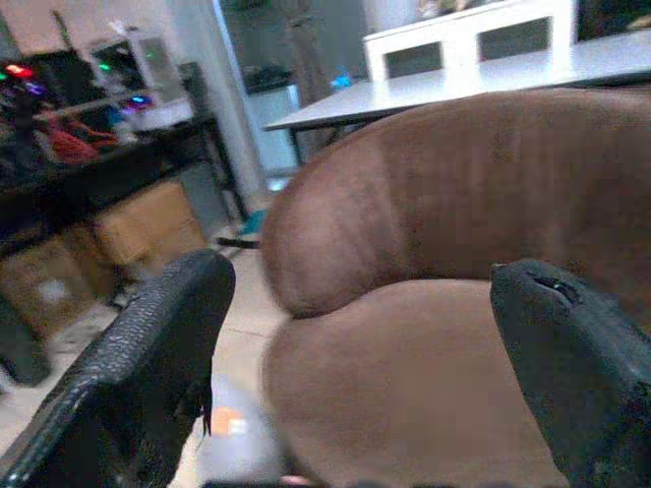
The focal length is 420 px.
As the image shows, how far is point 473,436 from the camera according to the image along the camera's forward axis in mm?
553

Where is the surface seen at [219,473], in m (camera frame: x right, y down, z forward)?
(-0.170, 0.356, 0.634)

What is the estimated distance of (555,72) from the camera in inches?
38.49

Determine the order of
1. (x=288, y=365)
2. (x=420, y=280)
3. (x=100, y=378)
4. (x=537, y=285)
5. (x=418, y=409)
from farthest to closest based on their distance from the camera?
(x=420, y=280) > (x=288, y=365) > (x=418, y=409) > (x=537, y=285) > (x=100, y=378)

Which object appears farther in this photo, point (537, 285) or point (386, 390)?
point (386, 390)

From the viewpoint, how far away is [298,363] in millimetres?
772

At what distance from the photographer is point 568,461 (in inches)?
2.82

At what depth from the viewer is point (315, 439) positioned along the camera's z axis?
0.636m

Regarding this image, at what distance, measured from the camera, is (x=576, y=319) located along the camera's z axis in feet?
0.227

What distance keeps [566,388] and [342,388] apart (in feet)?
2.111

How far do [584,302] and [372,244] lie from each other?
854mm

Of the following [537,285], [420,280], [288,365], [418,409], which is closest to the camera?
[537,285]

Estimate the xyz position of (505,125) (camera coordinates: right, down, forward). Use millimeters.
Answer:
(351, -236, 821)

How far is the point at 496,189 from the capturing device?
81.9 centimetres

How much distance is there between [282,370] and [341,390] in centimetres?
14.9

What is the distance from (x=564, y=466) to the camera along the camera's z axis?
2.86 inches

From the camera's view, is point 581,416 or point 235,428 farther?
point 235,428

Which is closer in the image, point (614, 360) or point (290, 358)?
point (614, 360)

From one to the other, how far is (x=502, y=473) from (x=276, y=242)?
561 millimetres

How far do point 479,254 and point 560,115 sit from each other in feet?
1.000

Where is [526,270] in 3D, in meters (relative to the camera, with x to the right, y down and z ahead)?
(0.042, 0.006, 0.087)

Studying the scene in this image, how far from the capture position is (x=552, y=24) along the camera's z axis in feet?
4.377

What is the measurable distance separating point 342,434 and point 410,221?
1.545ft
